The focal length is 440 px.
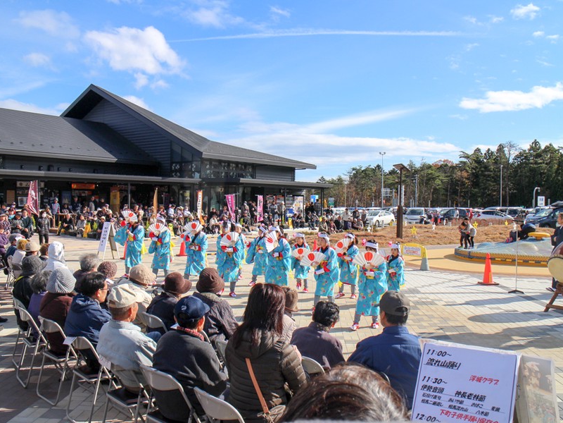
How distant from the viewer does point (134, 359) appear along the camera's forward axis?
4.08 meters

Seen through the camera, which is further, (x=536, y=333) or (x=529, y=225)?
(x=529, y=225)

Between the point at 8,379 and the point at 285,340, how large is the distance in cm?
442

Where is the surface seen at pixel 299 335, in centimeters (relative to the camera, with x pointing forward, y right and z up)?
(424, 17, -119)

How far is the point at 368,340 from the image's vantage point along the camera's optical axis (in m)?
3.43

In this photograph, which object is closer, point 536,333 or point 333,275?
point 536,333

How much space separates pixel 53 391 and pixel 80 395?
0.41 metres

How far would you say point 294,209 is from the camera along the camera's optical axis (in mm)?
34240

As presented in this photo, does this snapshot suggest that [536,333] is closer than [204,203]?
Yes

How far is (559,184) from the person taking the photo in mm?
55524

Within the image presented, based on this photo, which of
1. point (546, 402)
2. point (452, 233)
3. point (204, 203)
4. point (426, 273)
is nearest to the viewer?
point (546, 402)

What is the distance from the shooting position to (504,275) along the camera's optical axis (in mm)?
13895

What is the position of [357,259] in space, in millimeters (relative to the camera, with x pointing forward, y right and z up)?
(8318, 1441, -896)

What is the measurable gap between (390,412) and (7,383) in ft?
19.8

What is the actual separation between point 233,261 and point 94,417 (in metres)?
6.18

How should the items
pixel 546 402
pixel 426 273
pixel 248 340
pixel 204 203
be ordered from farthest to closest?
pixel 204 203
pixel 426 273
pixel 248 340
pixel 546 402

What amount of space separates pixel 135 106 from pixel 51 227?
12416 millimetres

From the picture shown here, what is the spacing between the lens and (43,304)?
5589 mm

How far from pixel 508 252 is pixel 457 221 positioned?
1704cm

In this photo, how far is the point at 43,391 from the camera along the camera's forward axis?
17.9 ft

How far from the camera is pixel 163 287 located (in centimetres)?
566

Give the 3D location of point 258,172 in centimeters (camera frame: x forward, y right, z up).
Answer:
(3356, -173, 296)

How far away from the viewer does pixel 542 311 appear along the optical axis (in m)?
9.33
